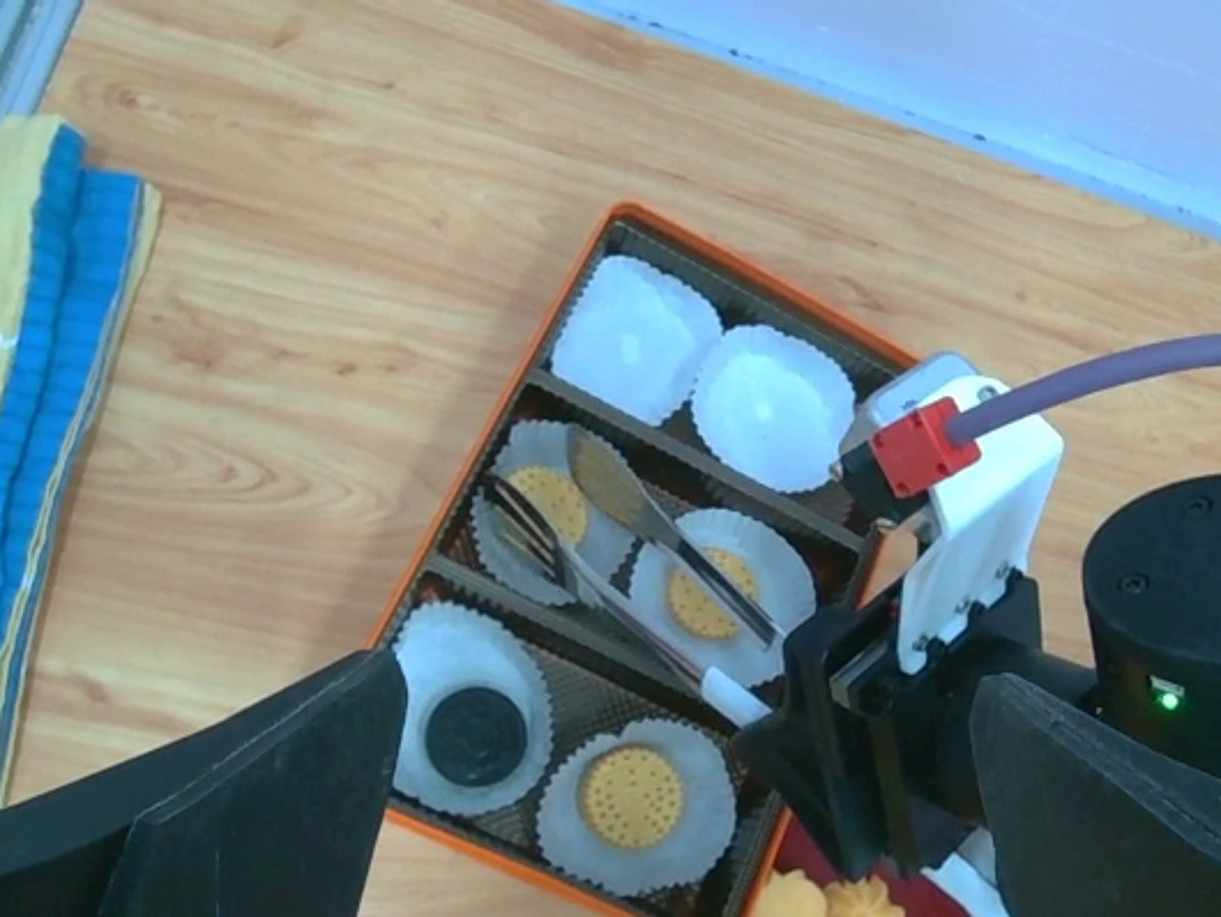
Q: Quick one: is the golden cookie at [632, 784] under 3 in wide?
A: yes
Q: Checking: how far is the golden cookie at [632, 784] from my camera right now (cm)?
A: 47.4 cm
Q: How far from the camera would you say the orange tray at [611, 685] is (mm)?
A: 486 mm
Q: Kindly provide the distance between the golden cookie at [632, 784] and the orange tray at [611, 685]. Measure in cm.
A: 4.9 cm
